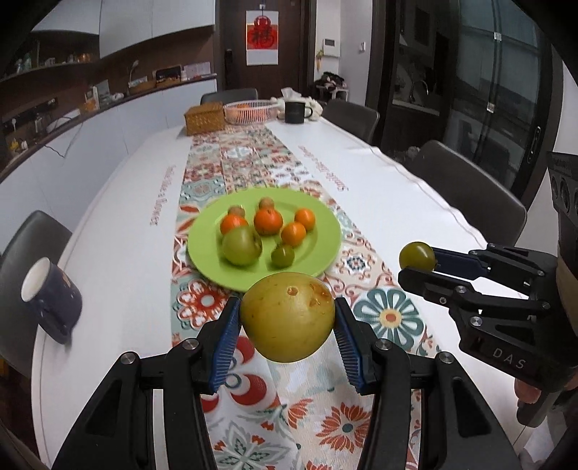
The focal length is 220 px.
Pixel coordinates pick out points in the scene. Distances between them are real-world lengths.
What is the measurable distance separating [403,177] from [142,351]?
25.15 inches

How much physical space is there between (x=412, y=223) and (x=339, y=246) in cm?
18.8

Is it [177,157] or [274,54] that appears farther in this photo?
[274,54]

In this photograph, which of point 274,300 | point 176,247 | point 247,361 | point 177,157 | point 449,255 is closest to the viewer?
point 274,300

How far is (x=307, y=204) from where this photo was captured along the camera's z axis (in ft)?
1.179

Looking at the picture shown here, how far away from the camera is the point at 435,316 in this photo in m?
0.228

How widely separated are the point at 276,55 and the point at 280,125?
1.702 meters

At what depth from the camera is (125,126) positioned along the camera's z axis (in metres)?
1.319

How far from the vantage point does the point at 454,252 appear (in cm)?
13.2

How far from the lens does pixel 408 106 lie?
1653 millimetres

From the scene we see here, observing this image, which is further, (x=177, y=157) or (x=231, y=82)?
(x=231, y=82)

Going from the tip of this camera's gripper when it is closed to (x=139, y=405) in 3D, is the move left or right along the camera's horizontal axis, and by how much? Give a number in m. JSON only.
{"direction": "left", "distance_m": 0.048}

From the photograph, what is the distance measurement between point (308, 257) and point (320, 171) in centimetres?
28.3

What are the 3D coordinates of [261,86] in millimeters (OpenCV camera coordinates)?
(-265, -1654, 1873)

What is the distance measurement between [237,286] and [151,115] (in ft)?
6.306

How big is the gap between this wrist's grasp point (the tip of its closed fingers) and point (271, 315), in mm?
37

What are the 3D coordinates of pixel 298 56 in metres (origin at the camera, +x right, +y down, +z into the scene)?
(0.132, -1.999, 1.712)

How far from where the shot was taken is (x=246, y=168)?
1.630 feet

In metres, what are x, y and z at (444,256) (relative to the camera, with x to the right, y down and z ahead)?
(0.118, 0.008, 0.135)

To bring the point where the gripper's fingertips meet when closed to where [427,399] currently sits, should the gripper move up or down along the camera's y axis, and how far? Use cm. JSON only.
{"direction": "down", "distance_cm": 2.0}

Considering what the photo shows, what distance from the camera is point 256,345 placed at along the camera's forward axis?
4.00 inches

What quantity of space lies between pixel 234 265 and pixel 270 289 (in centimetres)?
18.2

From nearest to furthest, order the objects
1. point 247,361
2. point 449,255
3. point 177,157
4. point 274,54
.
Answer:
point 449,255
point 247,361
point 177,157
point 274,54

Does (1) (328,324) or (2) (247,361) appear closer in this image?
(1) (328,324)

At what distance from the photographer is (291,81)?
191.4cm

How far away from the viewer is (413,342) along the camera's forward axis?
207 millimetres

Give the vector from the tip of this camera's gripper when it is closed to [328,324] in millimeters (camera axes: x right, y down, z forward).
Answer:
(20, 3, -30)
